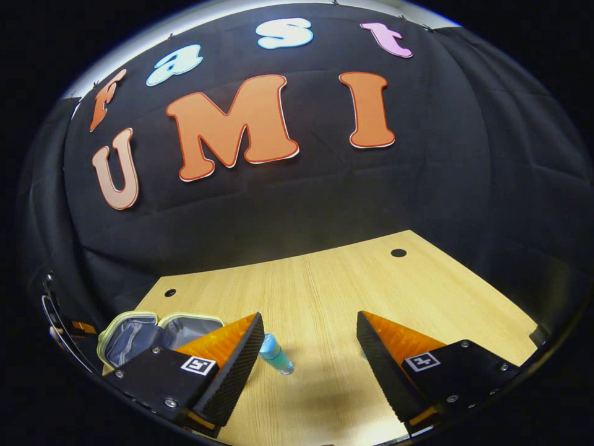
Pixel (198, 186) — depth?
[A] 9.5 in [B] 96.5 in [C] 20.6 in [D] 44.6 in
C
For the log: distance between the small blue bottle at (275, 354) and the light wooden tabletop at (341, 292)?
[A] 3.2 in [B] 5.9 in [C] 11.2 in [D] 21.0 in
C
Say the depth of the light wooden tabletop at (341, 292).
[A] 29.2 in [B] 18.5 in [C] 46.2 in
B
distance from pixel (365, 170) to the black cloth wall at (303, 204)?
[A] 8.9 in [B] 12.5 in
A
